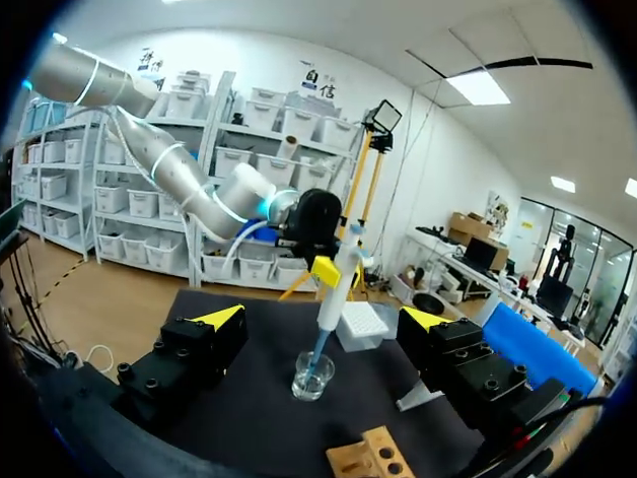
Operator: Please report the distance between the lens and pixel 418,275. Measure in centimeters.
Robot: 172
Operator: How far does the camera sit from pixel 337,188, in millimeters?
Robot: 2127
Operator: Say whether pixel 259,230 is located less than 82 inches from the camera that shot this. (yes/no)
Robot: Yes
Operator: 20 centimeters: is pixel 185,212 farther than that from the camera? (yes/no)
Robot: Yes
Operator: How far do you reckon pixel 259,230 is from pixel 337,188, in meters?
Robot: 0.95
